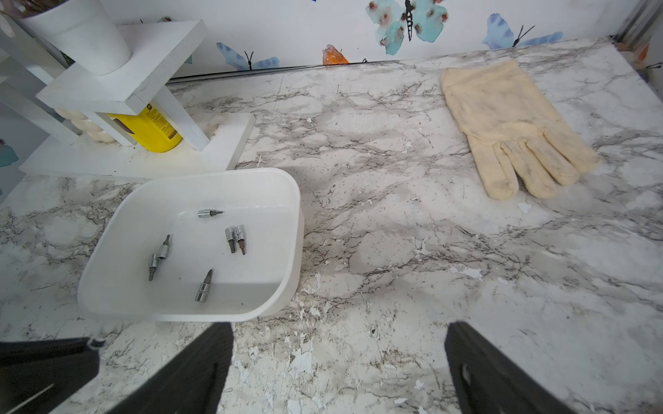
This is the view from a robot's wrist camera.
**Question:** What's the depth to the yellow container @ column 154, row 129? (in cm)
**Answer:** 37 centimeters.

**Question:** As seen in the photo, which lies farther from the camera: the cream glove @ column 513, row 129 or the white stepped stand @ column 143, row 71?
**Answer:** The cream glove.

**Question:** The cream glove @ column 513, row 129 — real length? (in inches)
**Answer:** 9 inches.

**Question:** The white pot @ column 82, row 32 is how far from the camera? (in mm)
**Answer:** 229 millimeters.

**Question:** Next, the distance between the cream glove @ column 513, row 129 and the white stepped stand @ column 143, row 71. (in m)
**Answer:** 0.46 meters.

